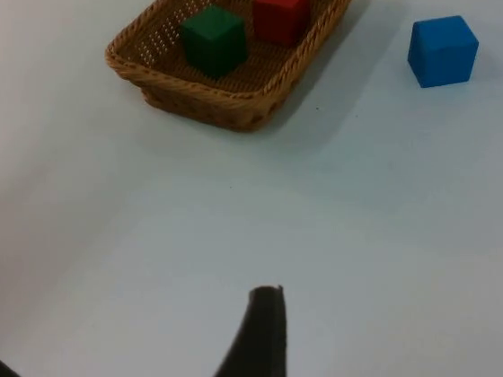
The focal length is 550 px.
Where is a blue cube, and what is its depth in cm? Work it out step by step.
Location: (442, 51)
Opposite edges: (407, 56), (478, 46)
Apparent span = sqrt((478 - 407)**2 + (56 - 46)**2) = 72 px
Real span ~ 7.2 cm
Depth = focal length * real span / apparent span = 550 * 7.2 / 72 = 55.0 cm
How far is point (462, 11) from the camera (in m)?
0.649
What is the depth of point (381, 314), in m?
0.411
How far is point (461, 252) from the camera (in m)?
0.439
